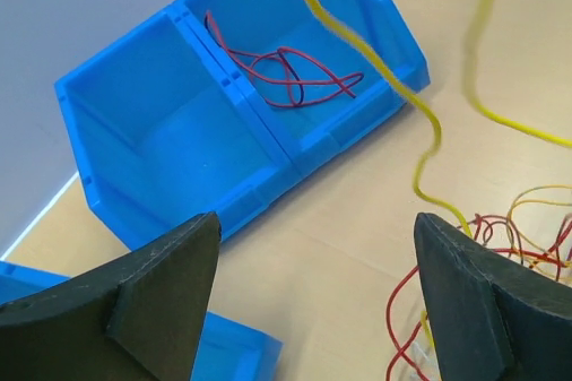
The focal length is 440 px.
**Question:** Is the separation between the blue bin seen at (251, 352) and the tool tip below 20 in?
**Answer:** Yep.

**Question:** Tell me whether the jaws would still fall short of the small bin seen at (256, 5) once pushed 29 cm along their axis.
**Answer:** Yep.

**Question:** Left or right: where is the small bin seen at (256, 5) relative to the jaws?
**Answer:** I'd say left.

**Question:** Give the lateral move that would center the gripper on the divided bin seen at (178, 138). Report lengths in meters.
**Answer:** Looks like 0.176 m to the left.

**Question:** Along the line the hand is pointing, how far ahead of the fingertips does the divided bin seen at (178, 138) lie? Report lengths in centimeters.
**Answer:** Close to 27.8 cm.

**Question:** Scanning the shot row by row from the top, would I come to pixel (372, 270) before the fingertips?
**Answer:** Nope.

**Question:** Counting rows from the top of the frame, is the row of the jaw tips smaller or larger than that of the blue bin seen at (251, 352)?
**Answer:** The row number is smaller for the jaw tips.

